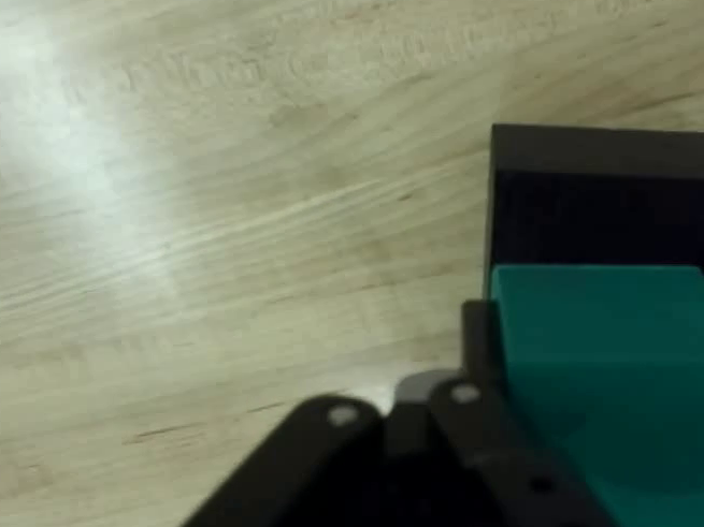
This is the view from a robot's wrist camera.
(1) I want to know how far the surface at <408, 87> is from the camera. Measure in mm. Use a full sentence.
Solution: The camera is separated from the surface at <408, 87> by 234 mm.
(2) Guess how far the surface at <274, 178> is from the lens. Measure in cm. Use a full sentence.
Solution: The surface at <274, 178> sits 25.1 cm from the camera.
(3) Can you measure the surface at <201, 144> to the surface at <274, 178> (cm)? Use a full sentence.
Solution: A straight line from the surface at <201, 144> to the surface at <274, 178> would be 2.4 cm long.
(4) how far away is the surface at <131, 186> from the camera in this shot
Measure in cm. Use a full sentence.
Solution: In camera coordinates, the surface at <131, 186> has a depth of 26.2 cm.
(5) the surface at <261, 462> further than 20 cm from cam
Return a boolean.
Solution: false
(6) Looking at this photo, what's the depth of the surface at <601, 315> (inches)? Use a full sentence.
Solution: The surface at <601, 315> has a depth from the camera of 5.5 in.
